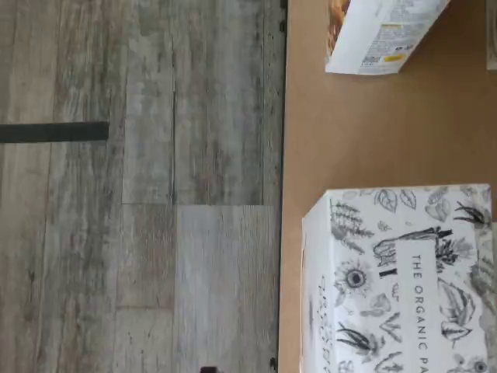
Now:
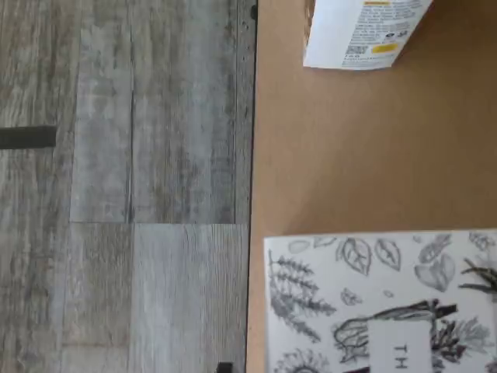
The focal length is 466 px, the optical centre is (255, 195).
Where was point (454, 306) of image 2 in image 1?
[450, 230]
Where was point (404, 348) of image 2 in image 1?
[419, 257]
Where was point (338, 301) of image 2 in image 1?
[376, 228]
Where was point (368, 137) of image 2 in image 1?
[379, 131]
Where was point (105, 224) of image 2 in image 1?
[152, 206]
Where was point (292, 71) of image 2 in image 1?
[316, 75]
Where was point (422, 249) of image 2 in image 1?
[429, 196]
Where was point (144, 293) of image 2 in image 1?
[185, 264]
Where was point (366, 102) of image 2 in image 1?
[378, 102]
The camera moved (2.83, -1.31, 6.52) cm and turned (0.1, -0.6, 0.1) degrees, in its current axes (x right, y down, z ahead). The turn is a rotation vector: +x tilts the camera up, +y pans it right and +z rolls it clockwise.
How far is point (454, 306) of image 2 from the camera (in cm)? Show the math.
In image 1: (450, 230)
Lens distortion: small
With the camera's turn undone = (450, 230) rotated by (-0.1, 0.6, -0.1) degrees = (456, 231)
Disparity in y = 231 - 306 = -75 px
Pixels from centre = 231 - 195 = 36 px
Depth = (focal length * move down - pixels from centre * move ahead) / disparity = (466 * (-1.31) - 36 * 6.52) / (-75) = (-610.46 - 234.72) / (-75) = -845.18 / (-75) = 11.3 cm
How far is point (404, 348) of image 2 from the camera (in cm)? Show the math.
In image 1: (419, 257)
Lens distortion: small
With the camera's turn undone = (419, 257) rotated by (-0.1, 0.6, -0.1) degrees = (425, 258)
Disparity in y = 258 - 348 = -90 px
Pixels from centre = 258 - 195 = 63 px
Depth = (focal length * move down - pixels from centre * move ahead) / disparity = (466 * (-1.31) - 63 * 6.52) / (-90) = (-610.46 - 410.76) / (-90) = -1021.22 / (-90) = 11.3 cm
